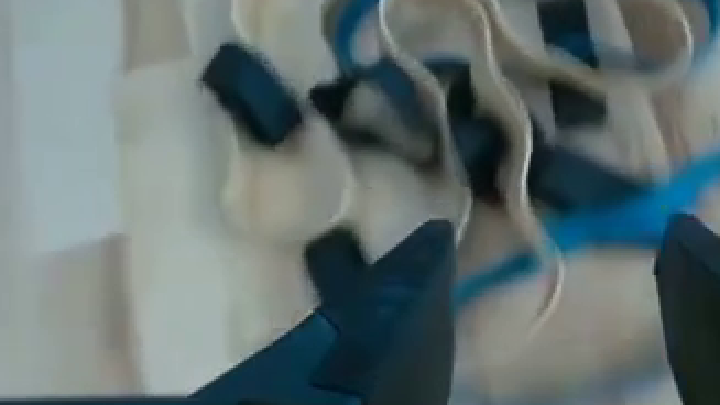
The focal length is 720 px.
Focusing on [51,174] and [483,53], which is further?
[51,174]

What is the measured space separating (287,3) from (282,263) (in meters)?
0.110

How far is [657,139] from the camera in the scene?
10.18 inches

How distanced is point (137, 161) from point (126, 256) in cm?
3.9

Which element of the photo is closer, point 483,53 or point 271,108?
point 483,53

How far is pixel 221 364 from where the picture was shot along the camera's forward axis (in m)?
0.296

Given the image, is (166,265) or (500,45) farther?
(166,265)

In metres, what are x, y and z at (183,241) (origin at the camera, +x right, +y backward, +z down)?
(-0.068, -0.309, 0.014)

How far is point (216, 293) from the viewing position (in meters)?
0.301

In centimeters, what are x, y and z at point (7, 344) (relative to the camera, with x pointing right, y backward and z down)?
(-13.7, -32.4, 5.5)

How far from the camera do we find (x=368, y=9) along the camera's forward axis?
0.293 metres

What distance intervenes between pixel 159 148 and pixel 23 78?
0.251ft

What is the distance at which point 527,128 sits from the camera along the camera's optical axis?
0.813ft

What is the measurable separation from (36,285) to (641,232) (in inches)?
9.57

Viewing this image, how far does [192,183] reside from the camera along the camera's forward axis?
312 mm

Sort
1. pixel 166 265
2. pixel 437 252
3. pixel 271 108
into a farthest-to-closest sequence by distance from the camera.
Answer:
pixel 166 265 > pixel 271 108 > pixel 437 252

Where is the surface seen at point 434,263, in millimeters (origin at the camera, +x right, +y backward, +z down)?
(9, -87, 7)

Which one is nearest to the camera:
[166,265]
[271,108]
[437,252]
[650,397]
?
[437,252]

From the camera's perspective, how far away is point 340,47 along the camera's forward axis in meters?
0.289

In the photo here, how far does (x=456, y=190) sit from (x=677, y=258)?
189 millimetres

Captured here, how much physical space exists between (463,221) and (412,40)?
7.8 cm

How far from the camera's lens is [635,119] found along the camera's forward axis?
0.262 meters

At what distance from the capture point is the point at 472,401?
0.870 feet
